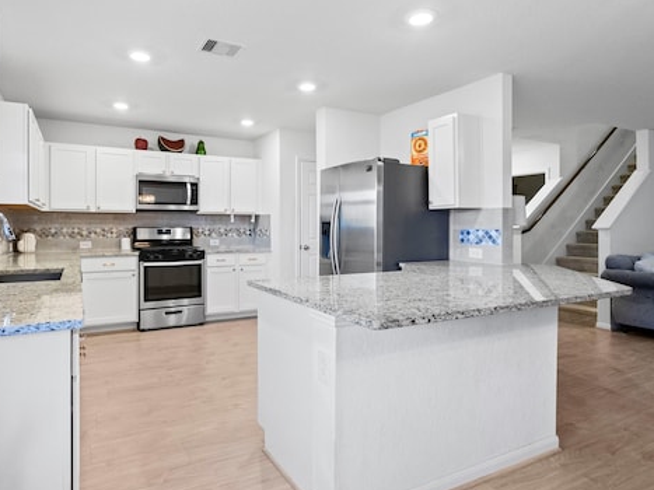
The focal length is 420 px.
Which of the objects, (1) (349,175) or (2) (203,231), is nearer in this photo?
(1) (349,175)

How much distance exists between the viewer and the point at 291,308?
1.87 metres

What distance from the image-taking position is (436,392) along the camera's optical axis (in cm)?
185

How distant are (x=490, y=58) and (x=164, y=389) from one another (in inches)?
127

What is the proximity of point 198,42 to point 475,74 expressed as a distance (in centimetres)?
207

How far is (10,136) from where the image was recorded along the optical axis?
2.68 meters

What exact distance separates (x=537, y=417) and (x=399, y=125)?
115 inches

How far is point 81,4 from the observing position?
2.08 meters

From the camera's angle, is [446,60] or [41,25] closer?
[41,25]

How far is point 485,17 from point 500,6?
0.12 m

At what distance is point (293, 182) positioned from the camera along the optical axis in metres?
5.16

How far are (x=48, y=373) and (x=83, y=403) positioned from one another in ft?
5.50

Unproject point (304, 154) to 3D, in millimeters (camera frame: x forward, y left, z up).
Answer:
(5165, 293, 1116)

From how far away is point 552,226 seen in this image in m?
6.57

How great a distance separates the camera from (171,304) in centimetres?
454

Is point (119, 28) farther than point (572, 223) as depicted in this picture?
No

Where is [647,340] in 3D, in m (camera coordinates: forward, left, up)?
(4.67, -3.23, -0.97)

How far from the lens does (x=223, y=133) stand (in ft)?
17.1

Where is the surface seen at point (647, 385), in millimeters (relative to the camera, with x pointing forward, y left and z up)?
(3364, -2324, -1027)

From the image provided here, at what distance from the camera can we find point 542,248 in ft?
21.5

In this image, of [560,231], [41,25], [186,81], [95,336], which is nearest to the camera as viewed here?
[41,25]

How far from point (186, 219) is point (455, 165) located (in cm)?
336

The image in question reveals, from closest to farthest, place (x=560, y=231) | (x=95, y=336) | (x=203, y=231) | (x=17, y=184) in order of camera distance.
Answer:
(x=17, y=184), (x=95, y=336), (x=203, y=231), (x=560, y=231)
